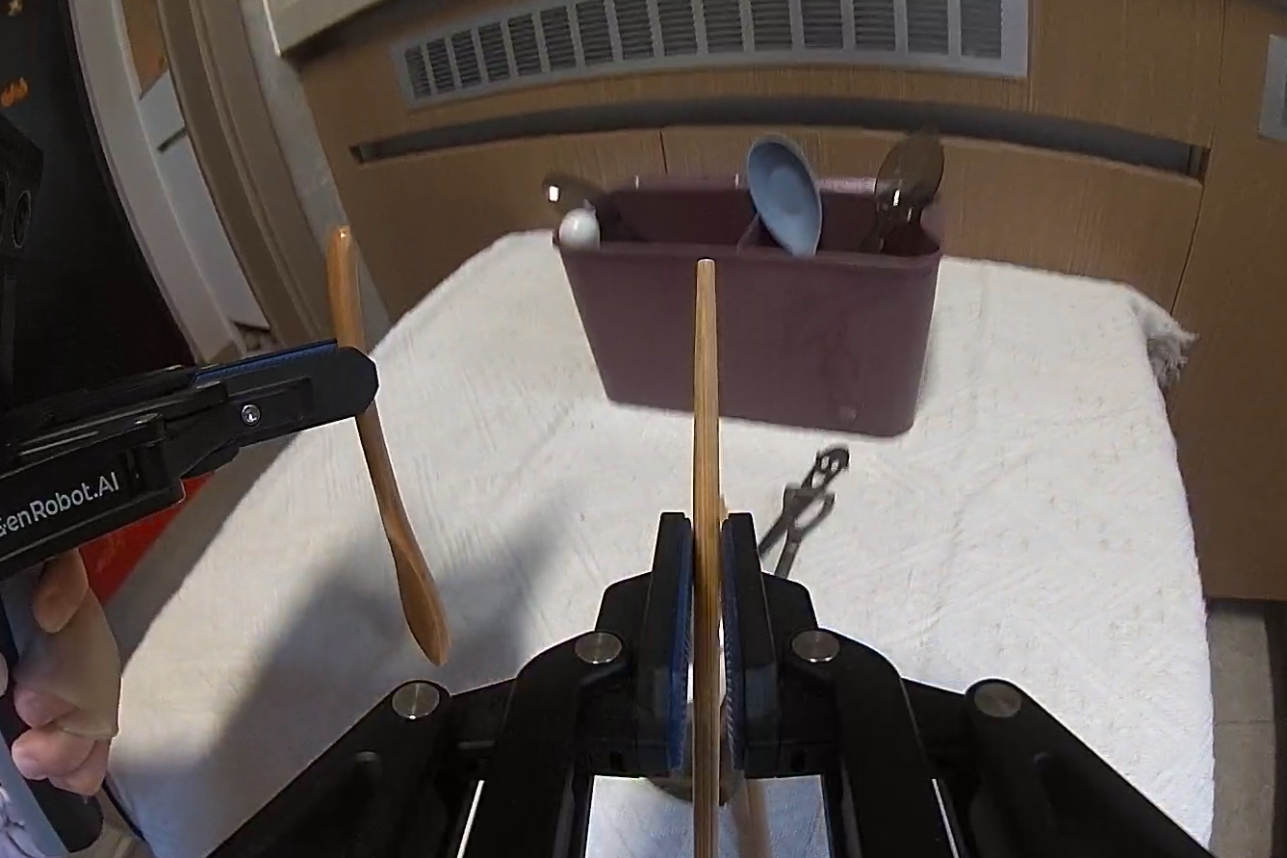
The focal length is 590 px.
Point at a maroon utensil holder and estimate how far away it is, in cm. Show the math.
Location: (823, 342)
Edge pixels: (567, 273), (930, 315)
Size in the image = sqrt((930 - 567)^2 + (315 - 273)^2) = 365 px
Actual size: about 17.6 cm
Depth = focal length * actual size / size in the image = 590 * 17.6 / 365 = 28.4 cm
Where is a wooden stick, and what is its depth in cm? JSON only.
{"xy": [342, 276], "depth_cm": 13.8}
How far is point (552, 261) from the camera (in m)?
0.507
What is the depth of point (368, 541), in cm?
28.1
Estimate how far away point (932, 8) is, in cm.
32.6
